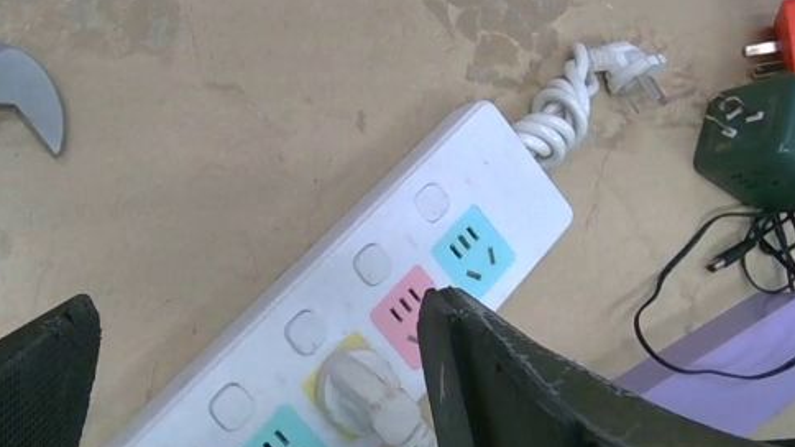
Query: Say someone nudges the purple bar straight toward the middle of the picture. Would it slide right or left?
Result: Left
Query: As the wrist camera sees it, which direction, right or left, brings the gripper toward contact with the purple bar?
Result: Right
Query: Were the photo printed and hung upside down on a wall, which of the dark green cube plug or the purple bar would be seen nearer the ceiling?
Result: The purple bar
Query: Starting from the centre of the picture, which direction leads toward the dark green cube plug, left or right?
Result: Right
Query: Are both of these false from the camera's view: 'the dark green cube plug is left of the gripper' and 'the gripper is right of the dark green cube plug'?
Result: Yes
